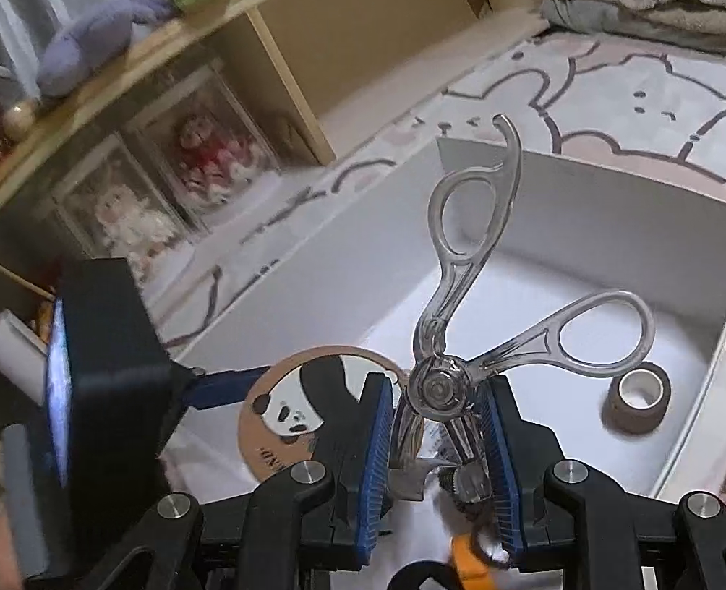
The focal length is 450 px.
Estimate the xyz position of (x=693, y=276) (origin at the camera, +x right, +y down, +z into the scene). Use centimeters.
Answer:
(22.0, -1.0, 24.1)

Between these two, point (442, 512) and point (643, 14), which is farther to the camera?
point (643, 14)

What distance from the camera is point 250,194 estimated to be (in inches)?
24.64

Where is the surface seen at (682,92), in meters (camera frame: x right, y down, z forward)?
(0.426, -0.279, 0.448)

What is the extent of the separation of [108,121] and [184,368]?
44.4cm

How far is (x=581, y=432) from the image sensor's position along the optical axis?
0.26m

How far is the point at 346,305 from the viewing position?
358mm

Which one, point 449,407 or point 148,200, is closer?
point 449,407

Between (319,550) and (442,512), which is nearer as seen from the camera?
(319,550)

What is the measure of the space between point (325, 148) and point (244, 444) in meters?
0.46

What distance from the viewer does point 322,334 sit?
35.2cm

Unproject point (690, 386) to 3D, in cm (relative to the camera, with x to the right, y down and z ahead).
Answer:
(21.7, 6.6, 23.7)

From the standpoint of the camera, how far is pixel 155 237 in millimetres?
578

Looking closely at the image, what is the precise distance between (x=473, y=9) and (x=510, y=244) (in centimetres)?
86.1

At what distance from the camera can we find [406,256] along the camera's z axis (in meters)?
0.38

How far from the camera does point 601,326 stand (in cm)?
30.0

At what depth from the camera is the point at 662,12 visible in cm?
51.2

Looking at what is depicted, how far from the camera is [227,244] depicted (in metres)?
0.58

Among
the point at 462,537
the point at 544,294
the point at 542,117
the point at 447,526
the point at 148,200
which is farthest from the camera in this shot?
the point at 148,200

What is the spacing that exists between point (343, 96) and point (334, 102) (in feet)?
0.07

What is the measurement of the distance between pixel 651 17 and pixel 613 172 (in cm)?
58.3

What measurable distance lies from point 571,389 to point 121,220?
0.58 metres

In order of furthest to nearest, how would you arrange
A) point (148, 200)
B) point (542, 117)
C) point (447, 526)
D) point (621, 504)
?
point (148, 200) > point (542, 117) > point (447, 526) > point (621, 504)
